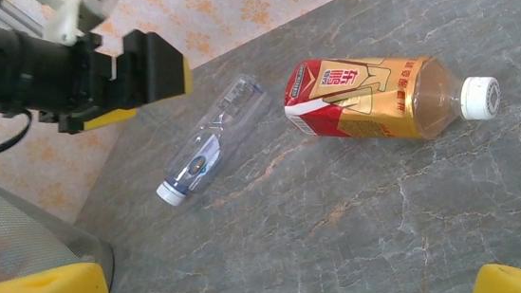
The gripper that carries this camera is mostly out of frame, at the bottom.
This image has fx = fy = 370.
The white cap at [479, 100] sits twenty-one centimetres from the gripper's fingertips.
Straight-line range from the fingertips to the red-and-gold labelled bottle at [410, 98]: twenty-one centimetres.
